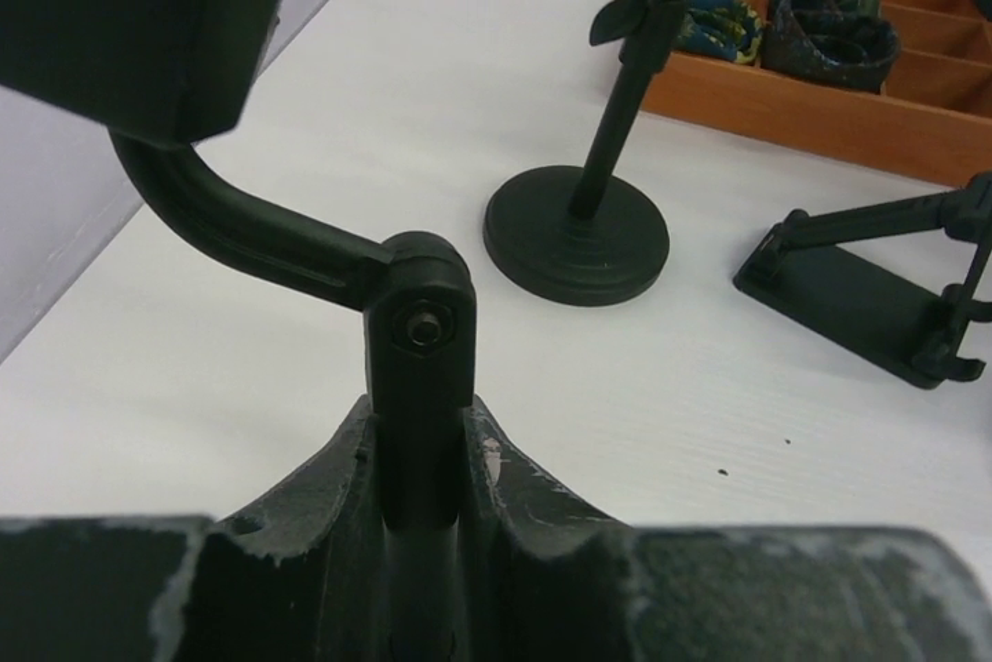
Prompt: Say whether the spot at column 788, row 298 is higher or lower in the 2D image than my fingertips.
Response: In the 2D image, the spot at column 788, row 298 appears higher than the fingertips.

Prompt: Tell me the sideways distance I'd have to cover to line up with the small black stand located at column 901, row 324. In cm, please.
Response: From here, 26.3 centimeters to the right.

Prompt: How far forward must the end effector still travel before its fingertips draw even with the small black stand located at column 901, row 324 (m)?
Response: About 0.128 meters, forward only.

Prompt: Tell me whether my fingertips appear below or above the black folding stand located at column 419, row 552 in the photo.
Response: In the photo, the fingertips are above the black folding stand located at column 419, row 552.

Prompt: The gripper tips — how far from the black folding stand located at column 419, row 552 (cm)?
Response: Close to 3.7 centimeters.

